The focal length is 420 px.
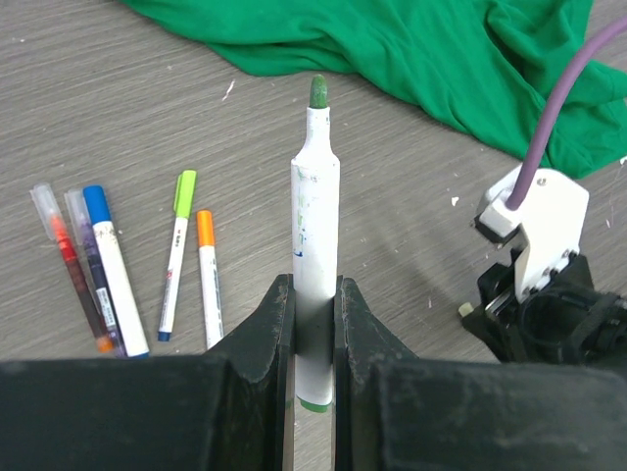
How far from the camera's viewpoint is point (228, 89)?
0.389m

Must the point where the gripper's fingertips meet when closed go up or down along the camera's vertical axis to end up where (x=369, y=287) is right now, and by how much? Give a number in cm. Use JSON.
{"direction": "down", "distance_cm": 2.7}

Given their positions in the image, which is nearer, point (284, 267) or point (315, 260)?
point (315, 260)

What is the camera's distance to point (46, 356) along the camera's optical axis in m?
0.316

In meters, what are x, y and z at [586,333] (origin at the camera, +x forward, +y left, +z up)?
(0.241, -0.158, -0.056)

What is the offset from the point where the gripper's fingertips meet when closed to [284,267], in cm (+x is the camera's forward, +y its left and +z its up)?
(21.9, 2.4, -0.9)

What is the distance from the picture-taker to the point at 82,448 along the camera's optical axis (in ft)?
0.100

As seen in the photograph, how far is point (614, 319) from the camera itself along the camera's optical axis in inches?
9.39

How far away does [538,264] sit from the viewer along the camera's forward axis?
10.21 inches

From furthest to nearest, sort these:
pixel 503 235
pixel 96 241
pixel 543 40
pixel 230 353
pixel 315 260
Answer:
pixel 543 40 > pixel 96 241 > pixel 503 235 > pixel 315 260 > pixel 230 353

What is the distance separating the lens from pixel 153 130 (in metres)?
0.367

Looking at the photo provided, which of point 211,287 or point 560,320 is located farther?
point 211,287

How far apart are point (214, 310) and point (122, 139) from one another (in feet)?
0.540

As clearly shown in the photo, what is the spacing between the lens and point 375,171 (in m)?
0.405

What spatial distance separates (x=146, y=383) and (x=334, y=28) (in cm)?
39.2

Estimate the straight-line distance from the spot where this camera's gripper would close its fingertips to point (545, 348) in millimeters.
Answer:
189

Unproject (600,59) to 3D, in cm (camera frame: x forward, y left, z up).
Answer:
(49.7, -34.2, 21.0)

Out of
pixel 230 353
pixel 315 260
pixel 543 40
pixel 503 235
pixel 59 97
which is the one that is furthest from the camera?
pixel 543 40

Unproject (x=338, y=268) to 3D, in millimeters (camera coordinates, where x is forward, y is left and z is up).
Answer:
(378, -22, -29)

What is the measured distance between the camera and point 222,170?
1.226 feet

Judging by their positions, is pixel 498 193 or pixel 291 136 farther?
pixel 291 136

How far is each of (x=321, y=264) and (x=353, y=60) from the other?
31.8cm

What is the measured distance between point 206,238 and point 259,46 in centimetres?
18.2

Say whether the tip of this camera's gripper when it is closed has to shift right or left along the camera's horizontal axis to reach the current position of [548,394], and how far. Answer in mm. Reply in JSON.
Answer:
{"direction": "right", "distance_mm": 19}

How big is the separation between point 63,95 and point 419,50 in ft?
1.066

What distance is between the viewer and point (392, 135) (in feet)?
1.367

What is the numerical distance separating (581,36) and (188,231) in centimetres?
44.1
